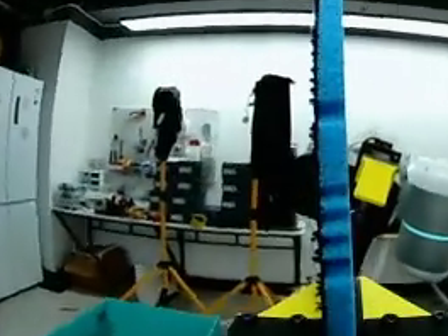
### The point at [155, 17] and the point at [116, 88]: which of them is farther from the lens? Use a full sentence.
Checking the point at [155, 17] against the point at [116, 88], the farther from the camera turns out to be the point at [116, 88].

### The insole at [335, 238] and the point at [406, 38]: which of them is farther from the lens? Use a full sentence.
Checking the insole at [335, 238] against the point at [406, 38], the farther from the camera turns out to be the point at [406, 38].

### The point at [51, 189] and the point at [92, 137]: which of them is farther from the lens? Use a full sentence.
Checking the point at [51, 189] against the point at [92, 137], the farther from the camera turns out to be the point at [92, 137].

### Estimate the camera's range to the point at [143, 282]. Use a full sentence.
The range from the camera to the point at [143, 282] is 2.76 meters.

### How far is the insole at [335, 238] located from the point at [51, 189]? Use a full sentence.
The real-world distance between the insole at [335, 238] and the point at [51, 189] is approximately 3.54 meters.

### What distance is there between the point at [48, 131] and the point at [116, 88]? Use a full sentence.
Measured in 3D, the distance from the point at [48, 131] to the point at [116, 88] is 0.93 meters.

